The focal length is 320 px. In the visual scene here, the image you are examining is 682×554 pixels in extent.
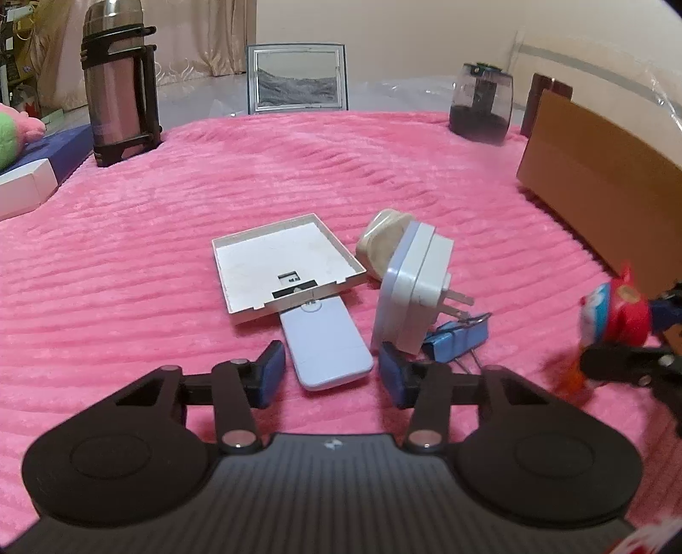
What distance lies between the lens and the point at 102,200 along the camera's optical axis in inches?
12.25

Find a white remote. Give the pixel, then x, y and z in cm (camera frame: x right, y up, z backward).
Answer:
(326, 347), at (-0.3, -4.1, -16.5)

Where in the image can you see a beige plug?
(382,243)

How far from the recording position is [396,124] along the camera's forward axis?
51.5 cm

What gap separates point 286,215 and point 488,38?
1.568 meters

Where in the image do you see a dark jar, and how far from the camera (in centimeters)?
(482, 105), 49.6 centimeters

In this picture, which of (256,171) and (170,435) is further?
(256,171)

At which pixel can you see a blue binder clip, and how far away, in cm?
[458, 339], 17.1 cm

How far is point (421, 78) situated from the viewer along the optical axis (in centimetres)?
117.0

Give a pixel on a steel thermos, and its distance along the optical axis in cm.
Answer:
(117,81), 34.5 cm

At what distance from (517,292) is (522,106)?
1498 millimetres

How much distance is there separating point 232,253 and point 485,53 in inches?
63.79

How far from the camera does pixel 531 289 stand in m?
0.219

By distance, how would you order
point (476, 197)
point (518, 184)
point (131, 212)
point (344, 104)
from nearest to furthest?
point (131, 212), point (476, 197), point (518, 184), point (344, 104)

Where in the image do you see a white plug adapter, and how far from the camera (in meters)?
(409, 294), 0.144 meters

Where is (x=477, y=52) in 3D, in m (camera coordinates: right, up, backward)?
(0.698, 1.045, -1.143)

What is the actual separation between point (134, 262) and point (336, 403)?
197mm

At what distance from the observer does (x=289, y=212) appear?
288mm

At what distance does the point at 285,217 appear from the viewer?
0.923 feet

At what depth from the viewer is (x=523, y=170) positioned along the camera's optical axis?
33.9 centimetres

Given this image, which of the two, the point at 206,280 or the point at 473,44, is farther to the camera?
the point at 473,44

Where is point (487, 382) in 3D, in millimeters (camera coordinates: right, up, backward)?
(47, -34, -83)

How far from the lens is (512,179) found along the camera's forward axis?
386 mm
